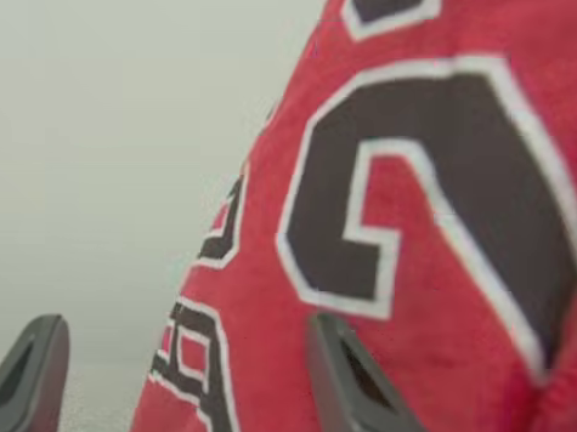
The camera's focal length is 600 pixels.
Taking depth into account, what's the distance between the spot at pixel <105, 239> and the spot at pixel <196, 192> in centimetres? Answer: Around 12.5 cm
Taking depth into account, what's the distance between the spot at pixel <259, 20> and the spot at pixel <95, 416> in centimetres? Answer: Around 48.0 cm
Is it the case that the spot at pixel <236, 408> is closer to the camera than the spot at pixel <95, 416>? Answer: Yes
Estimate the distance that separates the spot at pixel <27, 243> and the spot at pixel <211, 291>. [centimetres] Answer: Around 61.3 cm
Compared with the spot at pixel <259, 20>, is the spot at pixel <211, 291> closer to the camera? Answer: Yes
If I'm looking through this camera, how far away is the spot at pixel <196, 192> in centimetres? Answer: Around 71.1 cm
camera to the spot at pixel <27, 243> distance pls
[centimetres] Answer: Around 68.4 cm
